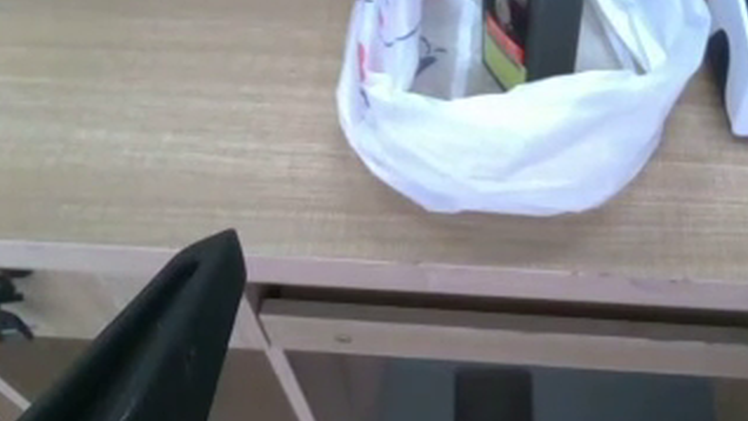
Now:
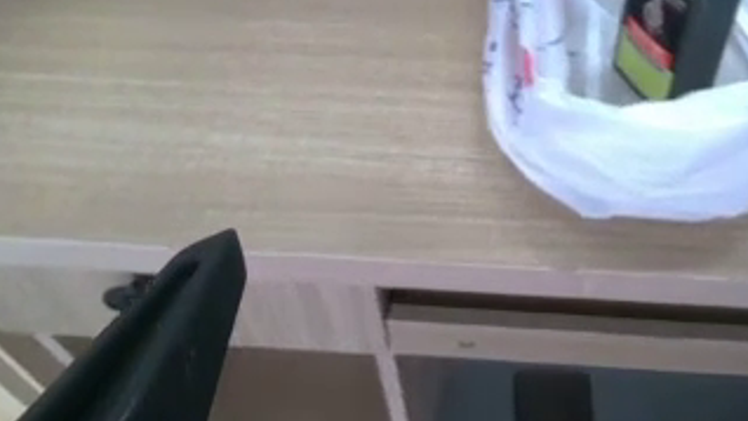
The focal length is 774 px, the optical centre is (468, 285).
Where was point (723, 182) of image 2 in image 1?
[557, 176]
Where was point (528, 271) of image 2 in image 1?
[373, 265]
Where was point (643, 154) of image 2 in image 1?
[469, 147]
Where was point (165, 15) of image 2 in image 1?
[45, 12]
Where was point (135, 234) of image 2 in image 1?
out of view
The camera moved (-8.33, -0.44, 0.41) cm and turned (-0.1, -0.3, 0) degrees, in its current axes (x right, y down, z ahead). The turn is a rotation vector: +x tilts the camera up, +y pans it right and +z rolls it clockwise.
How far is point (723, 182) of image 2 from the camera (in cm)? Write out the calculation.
Match in image 1: (557, 176)
Lens distortion: small
Corrected for the turn = (557, 176) rotated by (0.1, 0.3, 0) degrees = (561, 175)
Shift in x = 561 - 723 = -162 px
Pixels from centre = 561 - 468 = 93 px
Depth = (focal length * move right - pixels from centre * move ahead) / shift = (774 * (-8.33) - 93 * 0.41) / (-162) = (-6447.42 - 38.13) / (-162) = -6485.55 / (-162) = 40.0 cm
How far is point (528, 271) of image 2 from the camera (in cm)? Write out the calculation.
Match in image 1: (373, 265)
Lens distortion: small
Corrected for the turn = (373, 265) rotated by (0.1, 0.3, 0) degrees = (377, 264)
Shift in x = 377 - 528 = -151 px
Pixels from centre = 377 - 468 = -91 px
Depth = (focal length * move right - pixels from centre * move ahead) / shift = (774 * (-8.33) - (-91) * 0.41) / (-151) = (-6447.42 - (-37.31)) / (-151) = -6410.11 / (-151) = 42.5 cm
